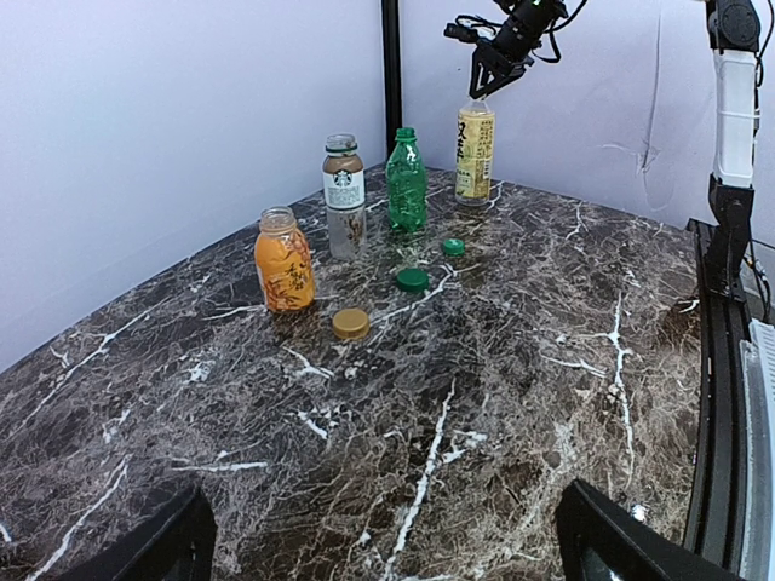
From the wrist camera view, how far is the tan-gold cap at (x=351, y=321) from the fingertips? 354 mm
In this image, is the dark green cap at (x=413, y=279) less than 200 mm from the tips of the fingers? No
